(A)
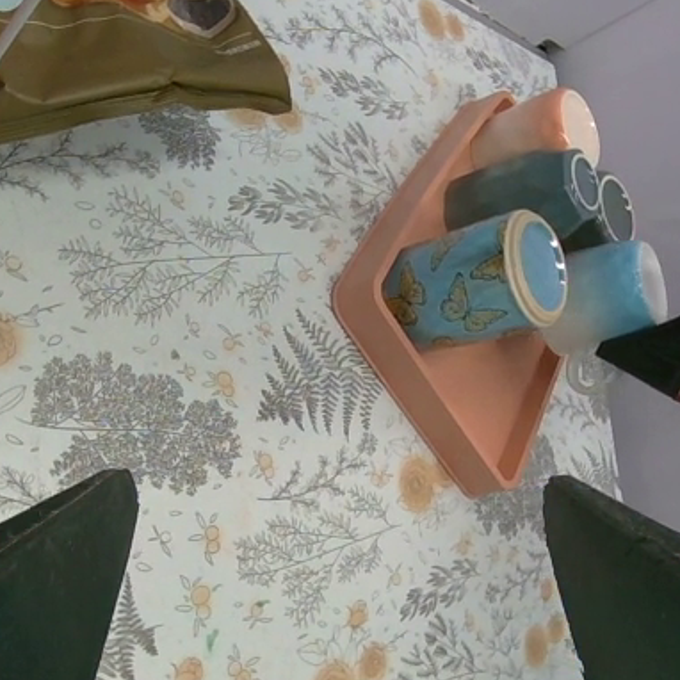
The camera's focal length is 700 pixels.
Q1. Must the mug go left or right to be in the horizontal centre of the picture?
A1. left

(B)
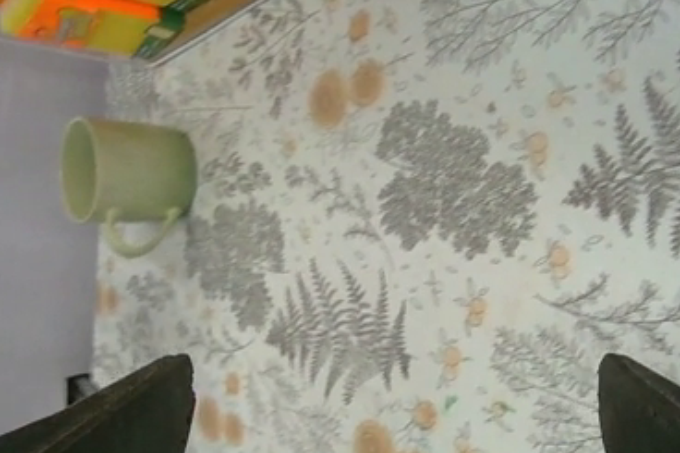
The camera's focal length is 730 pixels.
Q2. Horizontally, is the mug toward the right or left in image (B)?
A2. left

